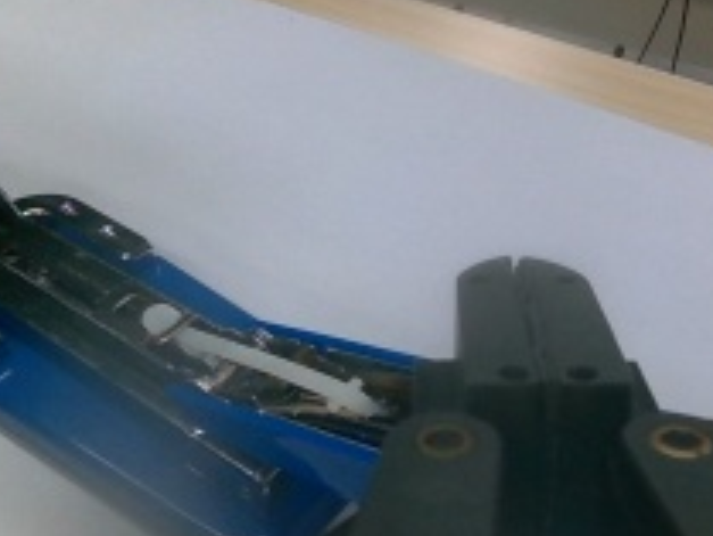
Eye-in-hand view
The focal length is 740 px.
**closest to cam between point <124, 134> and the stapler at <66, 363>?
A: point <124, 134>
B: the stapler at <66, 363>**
B

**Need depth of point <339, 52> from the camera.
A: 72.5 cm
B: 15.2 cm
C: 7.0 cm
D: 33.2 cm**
D

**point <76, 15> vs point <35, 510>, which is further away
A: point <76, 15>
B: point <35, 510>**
A

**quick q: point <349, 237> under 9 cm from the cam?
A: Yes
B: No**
B

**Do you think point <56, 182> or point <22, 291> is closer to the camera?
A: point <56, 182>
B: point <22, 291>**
B

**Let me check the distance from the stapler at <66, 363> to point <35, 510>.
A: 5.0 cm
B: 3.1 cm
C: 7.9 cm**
B

